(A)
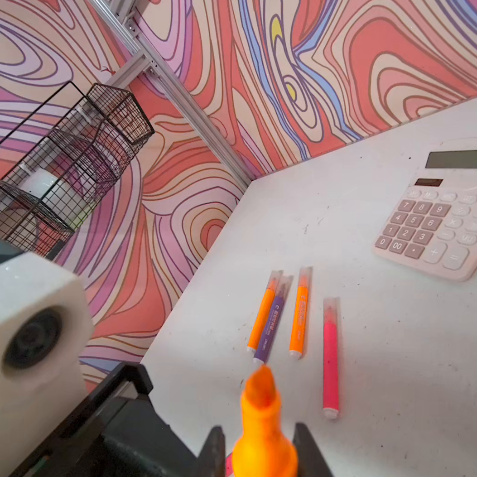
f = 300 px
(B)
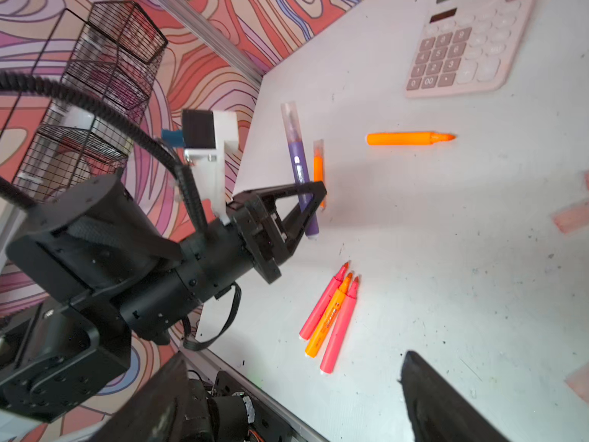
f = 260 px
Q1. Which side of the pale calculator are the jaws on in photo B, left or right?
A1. left

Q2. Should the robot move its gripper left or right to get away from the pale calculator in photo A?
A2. left

